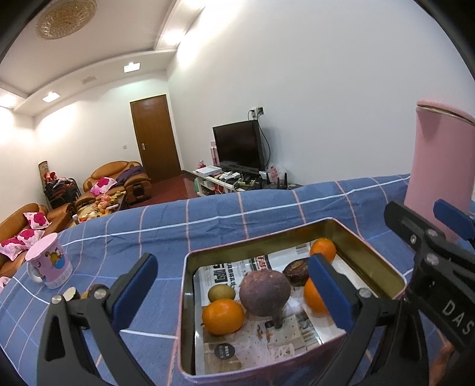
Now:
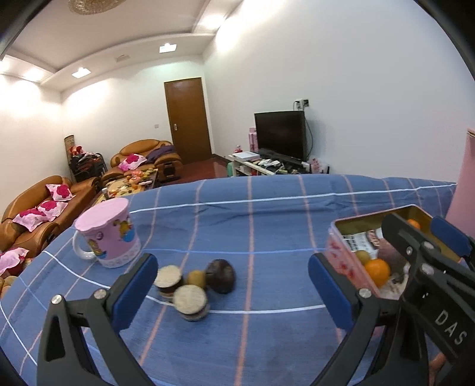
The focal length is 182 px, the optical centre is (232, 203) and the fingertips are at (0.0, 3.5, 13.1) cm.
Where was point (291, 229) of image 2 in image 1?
[170, 257]
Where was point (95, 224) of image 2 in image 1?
[34, 256]
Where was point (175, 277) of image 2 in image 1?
[71, 295]
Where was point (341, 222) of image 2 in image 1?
[202, 253]
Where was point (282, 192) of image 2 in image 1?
[168, 221]
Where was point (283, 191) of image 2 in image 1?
[169, 219]
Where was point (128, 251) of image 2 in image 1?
[60, 276]
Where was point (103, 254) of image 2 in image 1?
[44, 278]
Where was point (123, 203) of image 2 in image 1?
[53, 237]
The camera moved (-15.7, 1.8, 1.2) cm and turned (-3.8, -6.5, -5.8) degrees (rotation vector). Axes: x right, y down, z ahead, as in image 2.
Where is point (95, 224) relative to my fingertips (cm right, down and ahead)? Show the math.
Match in image 1: (34, 256)
Lens distortion: too large to triangulate
Depth by eye ≈ 19.5 cm
Right of the camera ≈ -18.5 cm
Down from the camera ≈ 3.0 cm
From the fingertips = (right, down, depth) − fingertips = (-18.5, 3.0, 19.5) − (0.0, 3.5, 13.1) = (-18.5, -0.5, 6.4) cm
Would the fingertips close on that exact spot? no
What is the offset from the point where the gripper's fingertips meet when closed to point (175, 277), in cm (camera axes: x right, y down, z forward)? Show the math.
Match in image 1: (71, 295)
Lens distortion: too large to triangulate
Depth by eye ≈ 17.4 cm
Right of the camera ≈ -6.0 cm
Down from the camera ≈ 7.8 cm
From the fingertips = (right, down, depth) − fingertips = (-6.0, 7.8, 17.4) − (0.0, 3.5, 13.1) = (-6.0, 4.3, 4.3) cm
Would the fingertips close on that exact spot? no
